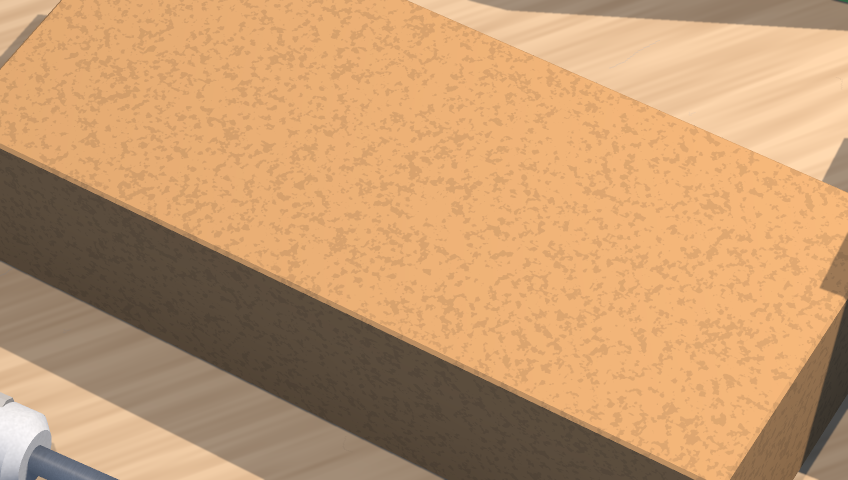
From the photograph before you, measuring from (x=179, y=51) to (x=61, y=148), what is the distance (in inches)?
1.56

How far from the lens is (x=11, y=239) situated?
0.799m

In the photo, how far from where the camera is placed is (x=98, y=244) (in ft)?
2.551

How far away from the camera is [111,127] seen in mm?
772

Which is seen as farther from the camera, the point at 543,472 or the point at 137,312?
the point at 137,312

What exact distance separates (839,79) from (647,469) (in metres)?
0.165

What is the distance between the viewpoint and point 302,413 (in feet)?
2.562

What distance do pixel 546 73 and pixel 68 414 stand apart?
5.51 inches

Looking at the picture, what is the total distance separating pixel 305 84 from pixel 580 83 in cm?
6.5

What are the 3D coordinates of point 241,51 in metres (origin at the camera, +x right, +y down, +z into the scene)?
(-0.044, -0.045, 0.786)

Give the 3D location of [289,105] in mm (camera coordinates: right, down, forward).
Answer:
(-32, -32, 775)

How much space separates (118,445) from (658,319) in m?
0.135

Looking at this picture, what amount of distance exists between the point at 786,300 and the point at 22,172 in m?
0.182

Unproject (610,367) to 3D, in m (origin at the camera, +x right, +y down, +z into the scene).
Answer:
(0.041, 0.028, 0.726)

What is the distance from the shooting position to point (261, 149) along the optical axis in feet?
2.516

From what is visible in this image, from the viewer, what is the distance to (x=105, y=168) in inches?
30.10

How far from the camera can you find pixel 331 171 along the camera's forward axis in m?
0.762

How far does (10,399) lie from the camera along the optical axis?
2.498ft

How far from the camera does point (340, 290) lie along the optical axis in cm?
74.1
